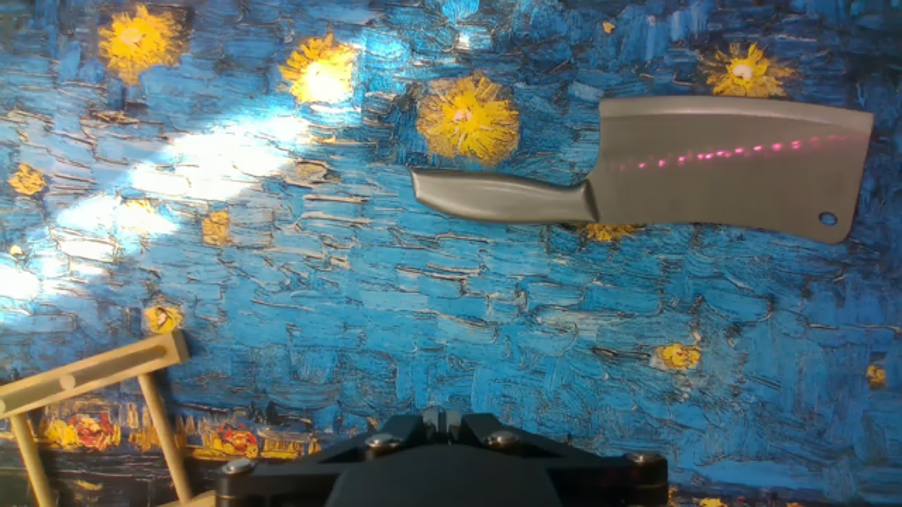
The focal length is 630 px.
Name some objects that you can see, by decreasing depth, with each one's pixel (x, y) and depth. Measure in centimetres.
- wooden frame: [141, 359]; 41.8 cm
- metal cleaver: [792, 168]; 40.8 cm

